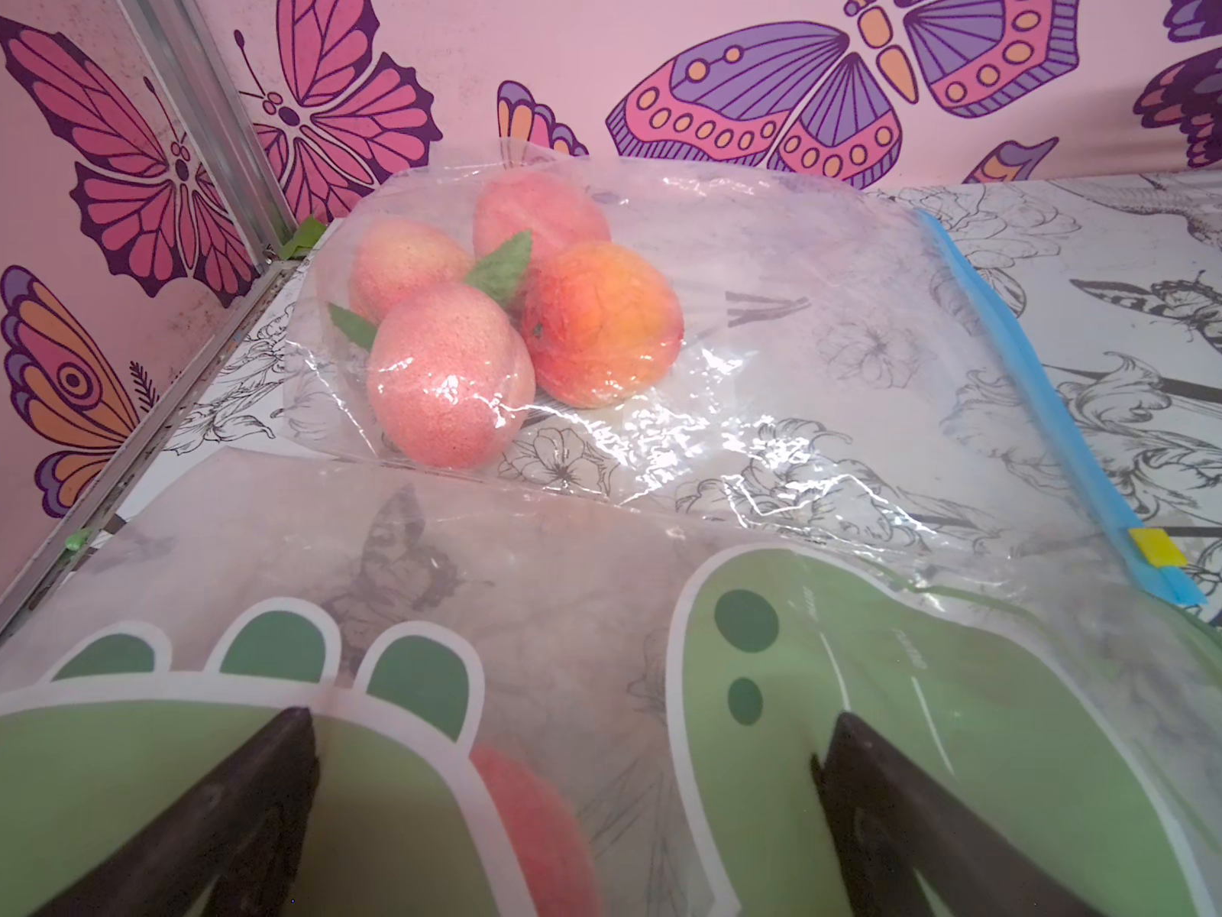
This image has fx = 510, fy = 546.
1. What would you say the width of the peach @ 602,310 is? Use mm.
Roughly 68 mm
2. How far is the peach @ 602,310 from where the picture was taken? Use mm.
Roughly 209 mm
